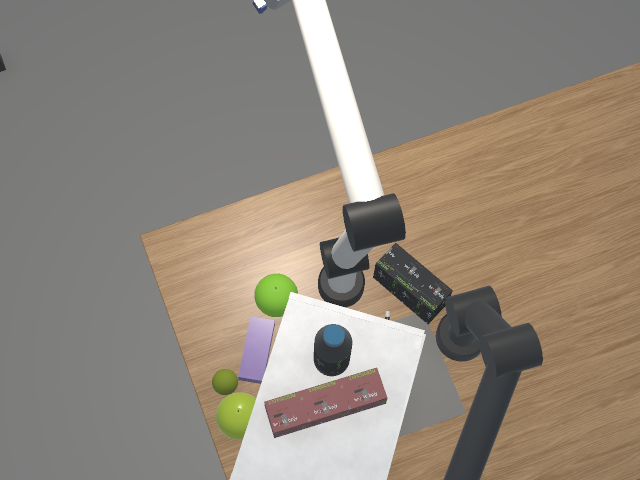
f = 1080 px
Q1. Which of the bottle at (332, 349) and the spot at pixel (266, 307) is the camera farther from?
A1. the spot at pixel (266, 307)

Q2. How far away does the ball at (225, 381) sit from the point where this was shot?
A2. 193 centimetres

Q3. Nearer to camera: the box at (325, 402), or the spot at pixel (445, 419)?
A3. the box at (325, 402)

Q4. Which one is farther, camera-wise: the spot at pixel (81, 163) or the spot at pixel (353, 320)?
A4. the spot at pixel (81, 163)

Q5. Does the spot at pixel (281, 290) fall at a range of less than 320 centimetres from the camera? (yes/no)
A5. yes

